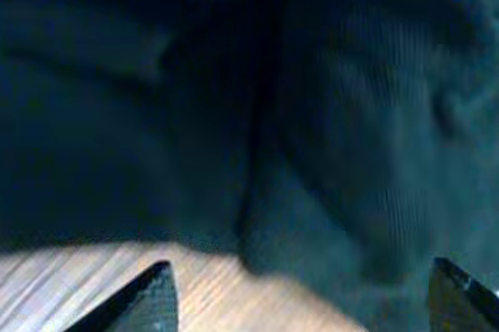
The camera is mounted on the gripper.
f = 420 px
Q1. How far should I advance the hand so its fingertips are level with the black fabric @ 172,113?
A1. ~0.036 m

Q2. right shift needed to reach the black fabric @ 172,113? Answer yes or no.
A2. No

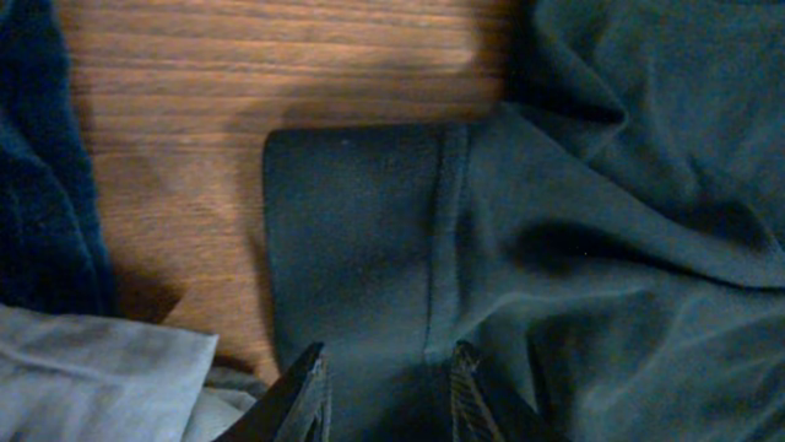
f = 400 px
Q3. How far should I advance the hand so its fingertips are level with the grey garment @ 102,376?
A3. ~0.007 m

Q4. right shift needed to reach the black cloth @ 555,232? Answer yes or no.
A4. Yes

